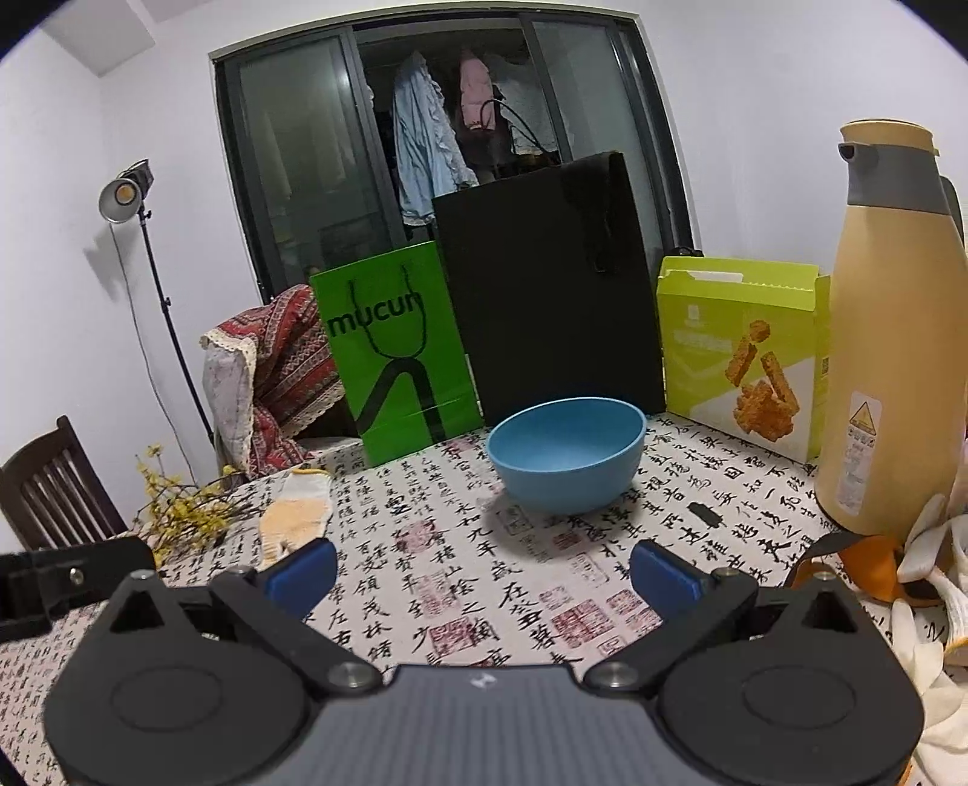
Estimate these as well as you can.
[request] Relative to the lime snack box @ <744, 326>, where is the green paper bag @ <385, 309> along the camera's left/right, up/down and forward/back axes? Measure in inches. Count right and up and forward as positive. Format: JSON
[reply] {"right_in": -15.3, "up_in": 2.0, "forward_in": 6.5}
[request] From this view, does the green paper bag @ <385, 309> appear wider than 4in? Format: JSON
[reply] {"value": true}
